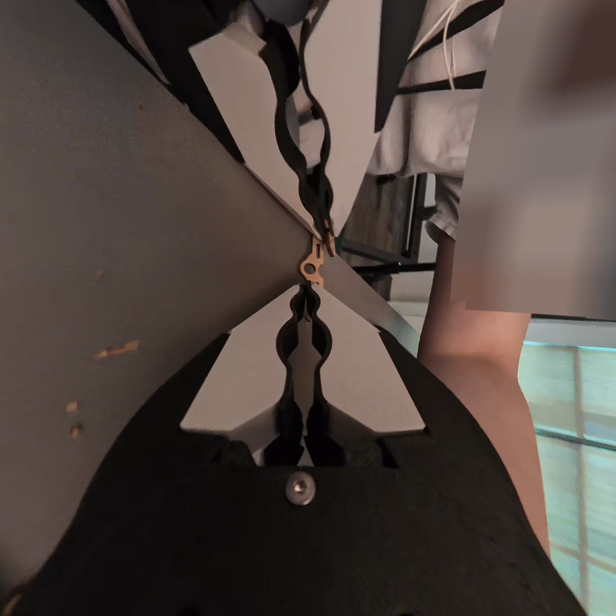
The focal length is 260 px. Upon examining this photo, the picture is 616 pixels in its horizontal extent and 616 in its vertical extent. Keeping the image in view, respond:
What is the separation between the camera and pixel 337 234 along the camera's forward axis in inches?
6.23

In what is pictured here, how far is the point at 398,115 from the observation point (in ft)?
0.809

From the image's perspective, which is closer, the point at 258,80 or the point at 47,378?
the point at 47,378

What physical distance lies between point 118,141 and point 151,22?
39 millimetres

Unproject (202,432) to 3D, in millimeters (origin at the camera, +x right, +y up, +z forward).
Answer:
(-26, -31, 64)

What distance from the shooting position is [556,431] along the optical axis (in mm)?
2032

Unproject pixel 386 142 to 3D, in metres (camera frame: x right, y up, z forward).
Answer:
(0.081, 0.171, 0.267)

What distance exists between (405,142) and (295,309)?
251 mm

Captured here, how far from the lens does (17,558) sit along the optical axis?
66 mm

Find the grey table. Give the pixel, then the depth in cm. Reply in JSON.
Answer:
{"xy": [100, 200], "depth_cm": 7.9}

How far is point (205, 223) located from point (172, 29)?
0.195 ft

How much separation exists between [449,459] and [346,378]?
3.1 centimetres

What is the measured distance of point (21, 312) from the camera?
6.6cm

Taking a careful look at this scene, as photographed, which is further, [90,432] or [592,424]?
[592,424]

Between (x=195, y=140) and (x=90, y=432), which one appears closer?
(x=90, y=432)

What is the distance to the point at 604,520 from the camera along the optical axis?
5.895ft

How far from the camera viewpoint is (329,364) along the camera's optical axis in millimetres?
83

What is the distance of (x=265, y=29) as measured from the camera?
10.2 centimetres
